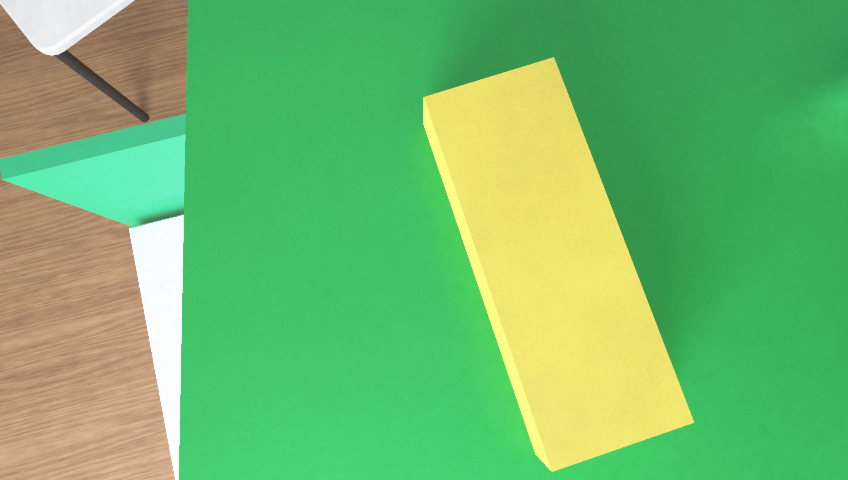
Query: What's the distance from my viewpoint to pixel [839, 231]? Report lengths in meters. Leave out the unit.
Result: 0.243
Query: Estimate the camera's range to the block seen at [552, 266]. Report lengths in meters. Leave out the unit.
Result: 0.210
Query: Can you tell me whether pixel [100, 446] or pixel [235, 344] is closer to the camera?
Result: pixel [235, 344]
